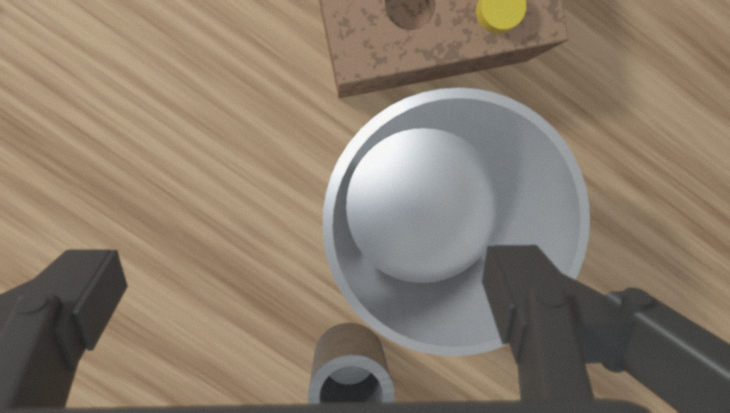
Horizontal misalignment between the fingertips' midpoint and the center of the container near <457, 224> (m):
0.044
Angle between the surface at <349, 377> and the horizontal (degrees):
0
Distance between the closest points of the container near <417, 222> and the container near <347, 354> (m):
0.019
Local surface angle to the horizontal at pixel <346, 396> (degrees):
89
